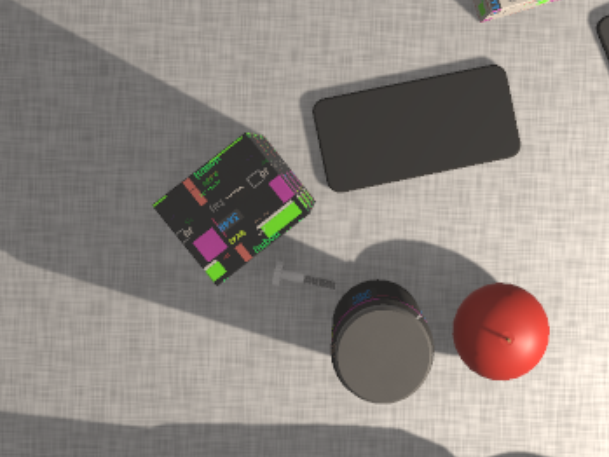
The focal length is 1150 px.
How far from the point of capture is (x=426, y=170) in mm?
921

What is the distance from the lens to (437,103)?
3.009 feet

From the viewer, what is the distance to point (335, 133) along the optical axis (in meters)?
0.92

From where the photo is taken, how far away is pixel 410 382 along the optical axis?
31.17 inches

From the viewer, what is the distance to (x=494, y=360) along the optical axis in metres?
0.87

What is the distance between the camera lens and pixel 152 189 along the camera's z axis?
3.075 ft

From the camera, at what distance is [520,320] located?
2.847ft

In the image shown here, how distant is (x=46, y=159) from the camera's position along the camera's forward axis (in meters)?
0.94

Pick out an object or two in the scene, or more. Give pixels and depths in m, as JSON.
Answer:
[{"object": "box", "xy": [234, 206], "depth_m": 0.753}, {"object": "jar", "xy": [381, 342], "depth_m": 0.790}, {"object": "phone", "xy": [416, 128], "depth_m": 0.919}]
